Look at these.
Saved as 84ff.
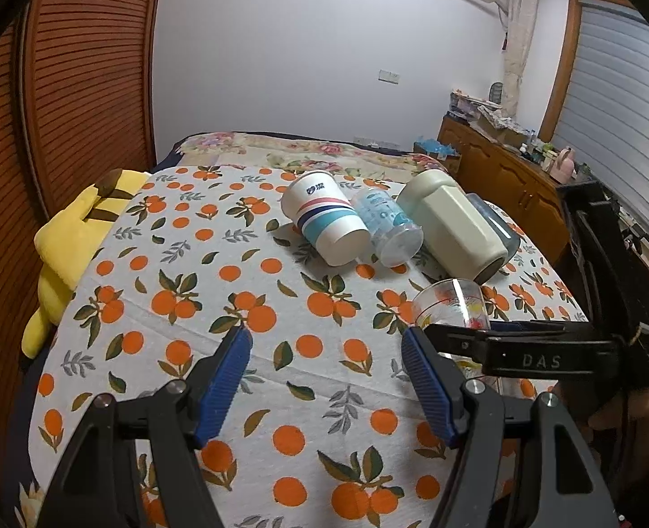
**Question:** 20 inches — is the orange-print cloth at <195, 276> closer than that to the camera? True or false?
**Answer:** true

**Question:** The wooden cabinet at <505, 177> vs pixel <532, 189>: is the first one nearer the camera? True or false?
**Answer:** false

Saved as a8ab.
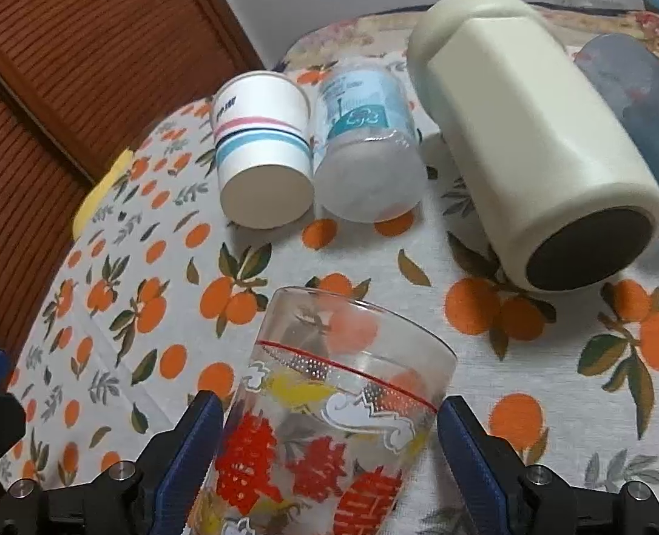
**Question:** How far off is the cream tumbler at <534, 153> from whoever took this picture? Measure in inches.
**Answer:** 4.0

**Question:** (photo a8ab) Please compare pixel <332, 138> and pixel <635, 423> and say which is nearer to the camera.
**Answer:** pixel <635, 423>

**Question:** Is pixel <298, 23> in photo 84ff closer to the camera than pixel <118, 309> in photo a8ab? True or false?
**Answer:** false

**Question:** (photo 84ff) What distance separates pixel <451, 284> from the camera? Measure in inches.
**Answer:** 7.8

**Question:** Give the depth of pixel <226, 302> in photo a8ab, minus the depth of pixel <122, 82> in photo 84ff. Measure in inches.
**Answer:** -16.8

